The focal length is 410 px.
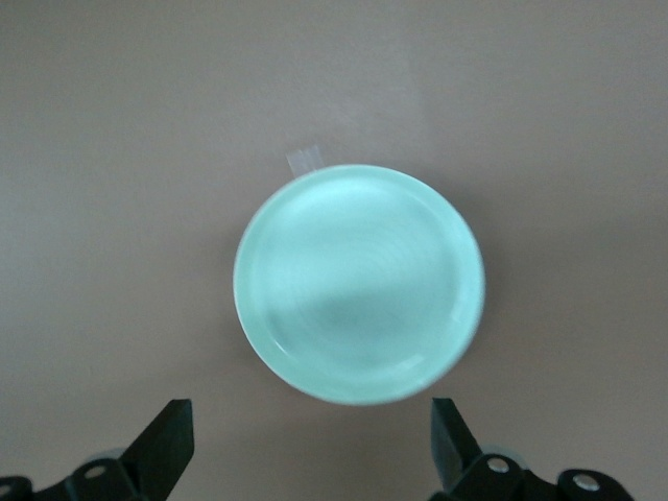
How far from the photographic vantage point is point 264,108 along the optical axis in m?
0.292

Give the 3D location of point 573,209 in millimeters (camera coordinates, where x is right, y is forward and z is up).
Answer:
(177, 302, 34)

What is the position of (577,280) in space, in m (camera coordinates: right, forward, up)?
(0.188, 0.314, -0.020)

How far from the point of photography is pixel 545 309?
1.054ft

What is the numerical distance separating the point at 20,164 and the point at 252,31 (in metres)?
0.205

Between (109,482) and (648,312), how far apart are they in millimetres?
375

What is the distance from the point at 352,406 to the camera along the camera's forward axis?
0.348 meters

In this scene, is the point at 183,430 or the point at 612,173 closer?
the point at 183,430

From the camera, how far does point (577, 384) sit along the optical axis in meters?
0.336

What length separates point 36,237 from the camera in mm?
321

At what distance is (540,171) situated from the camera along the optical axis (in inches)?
11.65

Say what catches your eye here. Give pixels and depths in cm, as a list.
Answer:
- green plate (359,282): 31.5 cm

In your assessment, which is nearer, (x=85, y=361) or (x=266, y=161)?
(x=266, y=161)

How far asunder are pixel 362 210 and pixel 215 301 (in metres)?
0.141

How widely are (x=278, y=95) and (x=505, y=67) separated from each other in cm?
16.1

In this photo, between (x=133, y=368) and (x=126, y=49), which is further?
(x=133, y=368)

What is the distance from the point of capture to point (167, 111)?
29.5 cm

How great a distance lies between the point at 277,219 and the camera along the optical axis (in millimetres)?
304
